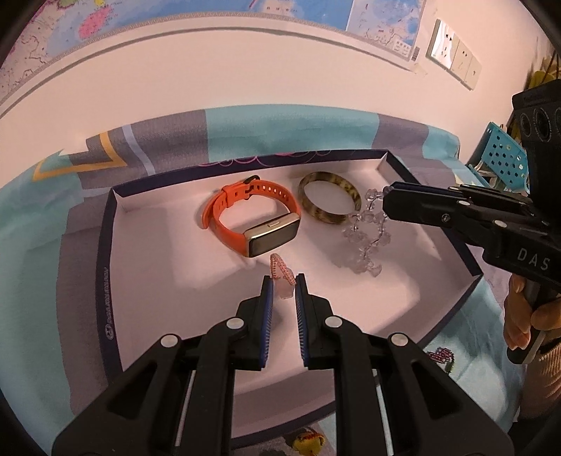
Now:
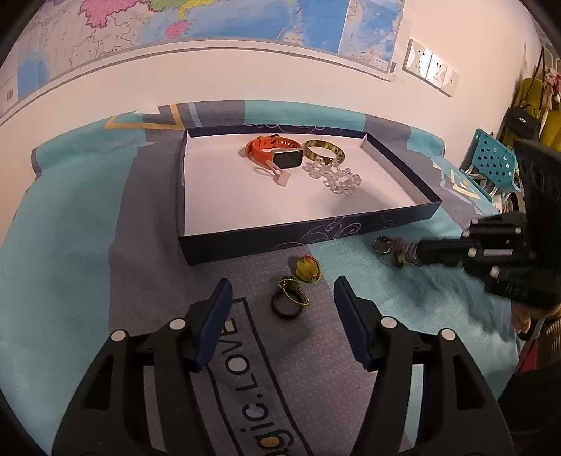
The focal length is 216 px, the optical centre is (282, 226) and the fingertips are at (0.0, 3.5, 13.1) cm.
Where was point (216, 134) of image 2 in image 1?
[160, 187]
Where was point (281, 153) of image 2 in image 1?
[262, 236]
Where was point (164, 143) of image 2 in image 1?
[98, 201]
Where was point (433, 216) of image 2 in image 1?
[473, 293]
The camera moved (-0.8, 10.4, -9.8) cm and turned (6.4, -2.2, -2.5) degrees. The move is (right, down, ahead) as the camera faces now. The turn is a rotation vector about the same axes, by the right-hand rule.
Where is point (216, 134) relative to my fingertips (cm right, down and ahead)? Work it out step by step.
Match in image 1: (160, 187)
Lens distortion: too large to triangulate
Depth by eye ≈ 26.1 cm
Right of the camera ≈ -8.8 cm
Down from the camera ≈ -12.3 cm
From the fingertips = (right, down, depth) − fingertips = (-8.8, -12.3, 26.1) − (0.0, 3.5, 13.1) = (-8.8, -15.8, 13.0) cm
Would closing now pinch that exact spot? no
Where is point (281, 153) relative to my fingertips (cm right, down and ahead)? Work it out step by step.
Match in image 1: (262, 236)
Lens distortion: small
Corrected for the turn = (262, 236) rotated by (-6.4, 2.2, 2.5) degrees = (269, 260)
Shift in y = 260 − 153 = 107 px
Pixels from centre = 260 − 226 = 34 px
Depth = (focal length × move down − pixels from centre × move ahead) ÷ shift = (216 × 10.4 − 34 × (-9.8)) ÷ 107 = (2246.4 − (-333.2)) ÷ 107 = 2579.6 ÷ 107 = 24.1 cm
Right of the camera ≈ -0.1 cm
Down from the camera ≈ -8.4 cm
From the fingertips = (right, down, depth) − fingertips = (-0.1, -8.4, 24.1) − (0.0, 3.5, 13.1) = (-0.1, -11.9, 11.0) cm
Would closing now pinch that exact spot? no
